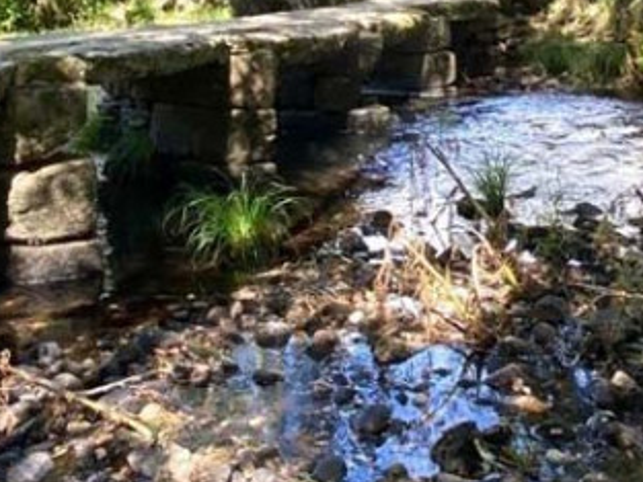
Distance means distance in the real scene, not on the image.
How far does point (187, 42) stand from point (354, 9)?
4.88m

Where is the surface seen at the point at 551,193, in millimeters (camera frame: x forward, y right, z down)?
(8530, 1901, -388)

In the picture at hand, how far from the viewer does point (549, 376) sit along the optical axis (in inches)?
199

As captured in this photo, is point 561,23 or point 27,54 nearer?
point 27,54

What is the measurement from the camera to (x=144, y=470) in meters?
4.47

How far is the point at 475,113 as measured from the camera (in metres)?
12.8

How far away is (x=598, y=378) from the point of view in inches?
194

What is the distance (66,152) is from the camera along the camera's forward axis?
7.41 metres

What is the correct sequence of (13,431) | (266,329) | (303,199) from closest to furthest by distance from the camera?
(13,431) < (266,329) < (303,199)

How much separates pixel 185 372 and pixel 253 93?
161 inches

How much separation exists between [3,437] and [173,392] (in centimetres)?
78

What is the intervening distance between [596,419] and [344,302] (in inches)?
80.6

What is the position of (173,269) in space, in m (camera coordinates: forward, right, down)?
(7.60, -0.99, 0.19)

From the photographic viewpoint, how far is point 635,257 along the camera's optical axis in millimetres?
6321

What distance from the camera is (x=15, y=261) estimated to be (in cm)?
728

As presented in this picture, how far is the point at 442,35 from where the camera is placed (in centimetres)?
1411

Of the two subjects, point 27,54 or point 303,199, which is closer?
point 27,54

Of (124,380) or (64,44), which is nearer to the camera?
(124,380)

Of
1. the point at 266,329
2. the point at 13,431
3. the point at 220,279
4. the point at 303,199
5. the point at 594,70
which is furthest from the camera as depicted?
the point at 594,70

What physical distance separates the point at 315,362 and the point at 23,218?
2.59 metres

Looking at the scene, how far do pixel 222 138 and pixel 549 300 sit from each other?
435 cm

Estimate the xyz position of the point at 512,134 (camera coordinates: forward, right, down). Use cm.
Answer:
(1125, 208, -116)

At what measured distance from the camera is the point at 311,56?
10266 millimetres
